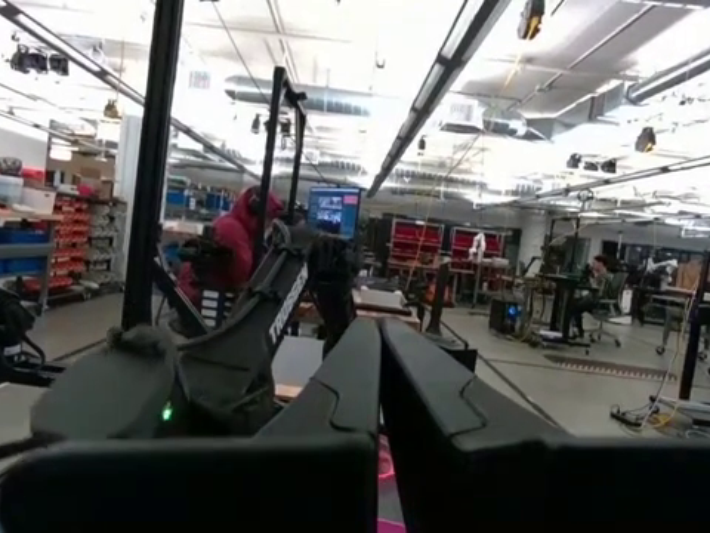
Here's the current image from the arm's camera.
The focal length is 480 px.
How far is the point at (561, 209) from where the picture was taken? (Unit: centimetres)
567.9cm

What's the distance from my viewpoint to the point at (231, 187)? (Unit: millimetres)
5316mm

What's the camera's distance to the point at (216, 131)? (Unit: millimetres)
5147mm

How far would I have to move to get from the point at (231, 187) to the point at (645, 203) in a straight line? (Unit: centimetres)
472.0cm

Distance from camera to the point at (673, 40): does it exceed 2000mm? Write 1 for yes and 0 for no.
1

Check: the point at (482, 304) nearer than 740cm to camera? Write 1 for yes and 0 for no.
1

